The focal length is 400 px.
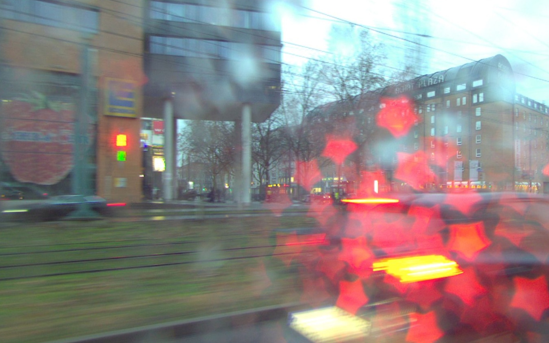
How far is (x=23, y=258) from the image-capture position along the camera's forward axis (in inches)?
370

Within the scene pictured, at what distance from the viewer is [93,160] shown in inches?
1319

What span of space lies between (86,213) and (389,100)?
13.4 meters

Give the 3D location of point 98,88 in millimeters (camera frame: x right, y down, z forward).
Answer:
(-14086, -6388, 33440)

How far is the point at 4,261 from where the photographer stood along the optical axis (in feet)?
29.6

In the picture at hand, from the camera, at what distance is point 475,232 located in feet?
8.84

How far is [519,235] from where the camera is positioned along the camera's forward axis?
3098 millimetres

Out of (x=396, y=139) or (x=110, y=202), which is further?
(x=110, y=202)

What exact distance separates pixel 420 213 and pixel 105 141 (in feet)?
89.6

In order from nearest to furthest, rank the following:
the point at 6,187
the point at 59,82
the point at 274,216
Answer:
the point at 274,216
the point at 6,187
the point at 59,82

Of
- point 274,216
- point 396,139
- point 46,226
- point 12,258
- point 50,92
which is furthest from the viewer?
point 50,92

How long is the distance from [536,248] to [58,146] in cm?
3496

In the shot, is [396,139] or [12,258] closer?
[396,139]

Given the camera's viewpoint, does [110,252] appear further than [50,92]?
No

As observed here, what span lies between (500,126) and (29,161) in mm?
78896

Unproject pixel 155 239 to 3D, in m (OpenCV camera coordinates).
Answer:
(-3.58, 1.98, 12.29)

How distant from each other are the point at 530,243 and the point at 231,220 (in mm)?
15639

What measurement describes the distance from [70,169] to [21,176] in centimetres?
327

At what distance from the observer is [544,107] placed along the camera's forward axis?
53.3ft

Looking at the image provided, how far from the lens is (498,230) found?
9.34ft

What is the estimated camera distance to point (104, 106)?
3340 centimetres

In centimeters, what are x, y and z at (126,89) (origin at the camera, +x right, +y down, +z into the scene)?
(-1220, -651, 3419)

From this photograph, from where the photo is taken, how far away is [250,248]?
10524 mm
